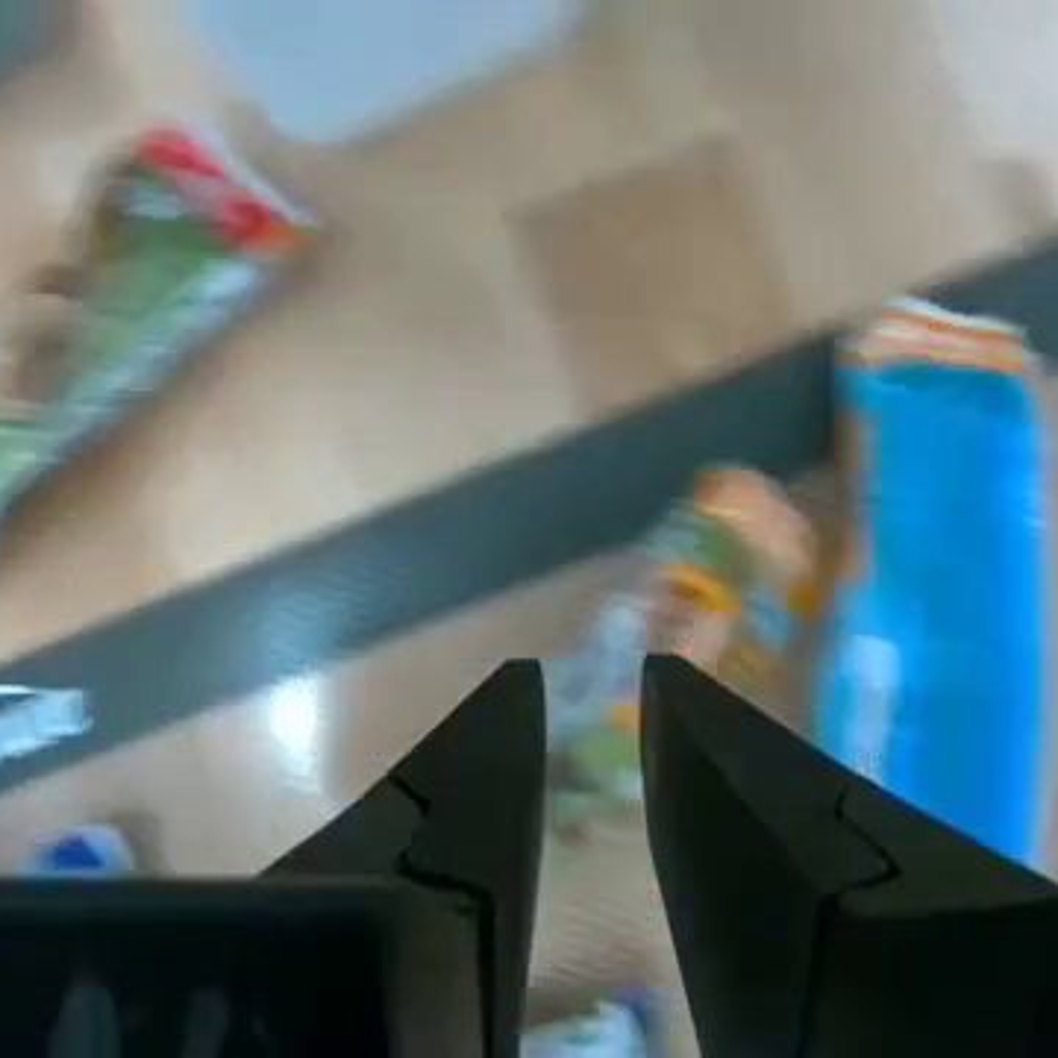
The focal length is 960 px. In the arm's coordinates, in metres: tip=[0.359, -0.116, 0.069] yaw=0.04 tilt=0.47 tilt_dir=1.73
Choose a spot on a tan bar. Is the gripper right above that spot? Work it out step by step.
Tan bar: at (712, 589)
Where the gripper would land: (590, 684)
Gap right in the image ≈ 0.020 m
Gap up in the image ≈ 0.016 m
Image right, in the arm's axes = (cos(yaw), sin(yaw)) = (cos(0.04), sin(0.04)) = (0.999, 0.040)
Image up, in the arm's axes = (-sin(yaw), cos(yaw)) = (-0.040, 0.999)
Move = gap right * image right + gap up * image up = 0.020 * (0.999, 0.040) + 0.016 * (-0.040, 0.999) = (0.019, 0.017) m
Target = tip + move = (0.359, -0.116) + (0.019, 0.017) = (0.378, -0.099) m
Distance to move = sqrt(0.019^2 + 0.017^2) = 0.025 m
Lined up (within 0.02 m)? 0.025 >= 0.02, so no
